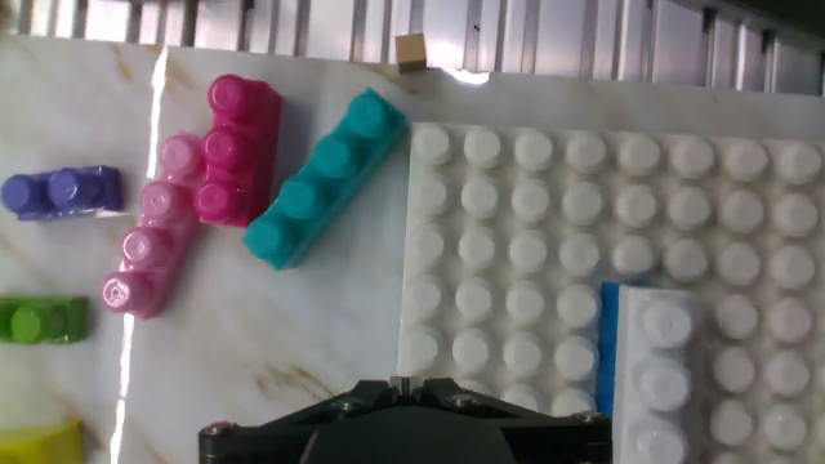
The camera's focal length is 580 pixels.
Estimate the actual length of the magenta brick near [233, 195]. Reply in plain English.
Answer:
It comes to about 3.5 in.
